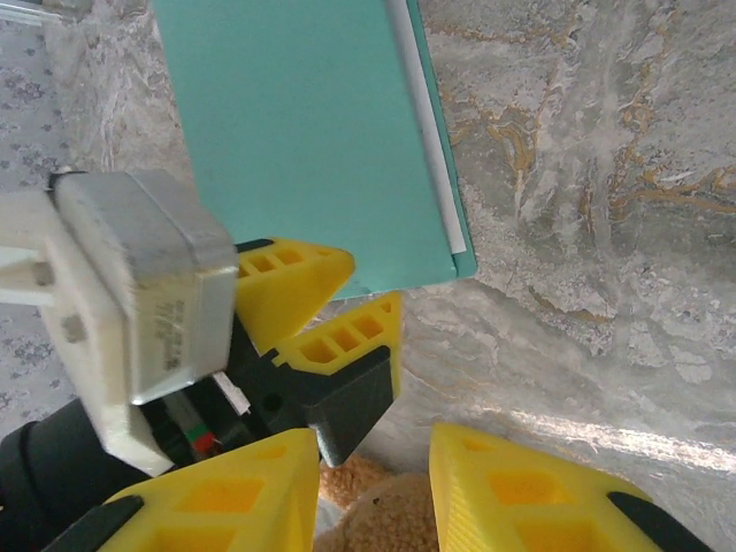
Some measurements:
The alignment correction needed for the glossy teal folder in the gripper's frame is 0.05 metres left and 0.05 metres up.
The forward offset of the glossy teal folder from the gripper's fingertips along the tool axis is 0.26 metres.
